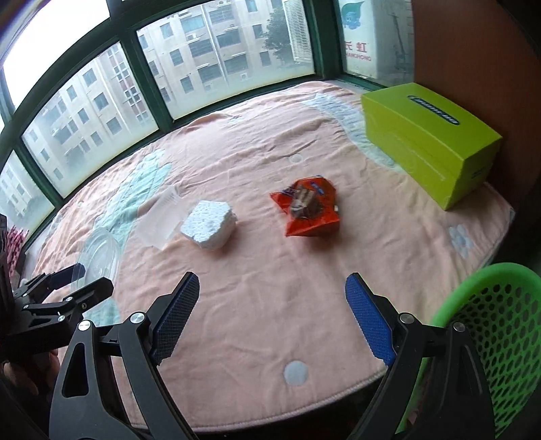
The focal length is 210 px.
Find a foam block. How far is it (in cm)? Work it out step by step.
Pixel: (210, 220)
Endpoints: (196, 244), (226, 202)
Size in the image = √((226 - 196)² + (244 - 202)²) = 52 px
Physical size ≈ 6.3 cm
Distance = focal length × physical size / size in the image = 210 × 6.3 / 52 = 25.4 cm
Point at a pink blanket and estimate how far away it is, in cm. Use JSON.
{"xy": [257, 271], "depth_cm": 22.0}
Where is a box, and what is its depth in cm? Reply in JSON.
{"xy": [429, 142], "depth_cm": 18.5}
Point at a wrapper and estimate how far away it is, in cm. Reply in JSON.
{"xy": [309, 208], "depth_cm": 22.1}
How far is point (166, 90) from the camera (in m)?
0.522
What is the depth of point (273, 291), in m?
0.201
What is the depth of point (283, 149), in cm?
35.9
